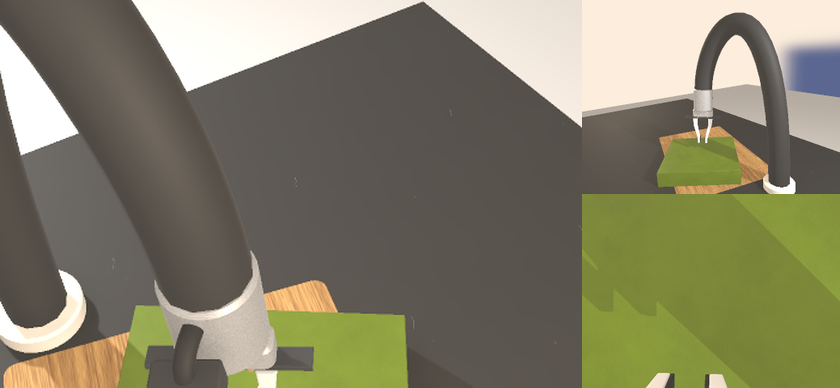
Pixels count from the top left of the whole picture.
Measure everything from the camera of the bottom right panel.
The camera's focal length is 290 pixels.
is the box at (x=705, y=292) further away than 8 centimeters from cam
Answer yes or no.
yes
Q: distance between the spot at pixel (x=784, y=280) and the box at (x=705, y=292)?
roughly 4.6 centimeters
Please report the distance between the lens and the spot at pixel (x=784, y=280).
roughly 17.0 centimeters
